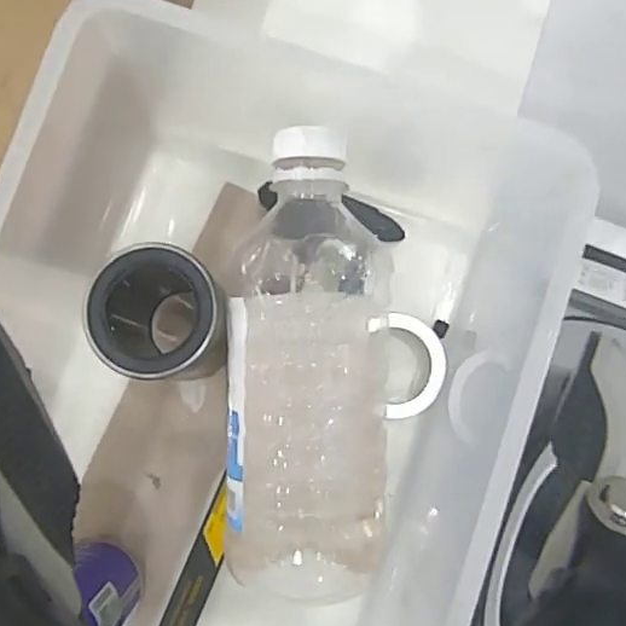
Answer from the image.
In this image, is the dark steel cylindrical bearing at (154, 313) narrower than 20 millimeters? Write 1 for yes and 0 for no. 0
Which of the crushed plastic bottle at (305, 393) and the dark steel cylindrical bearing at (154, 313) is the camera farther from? dark steel cylindrical bearing
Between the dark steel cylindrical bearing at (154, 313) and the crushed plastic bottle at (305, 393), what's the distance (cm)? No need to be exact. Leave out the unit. 8
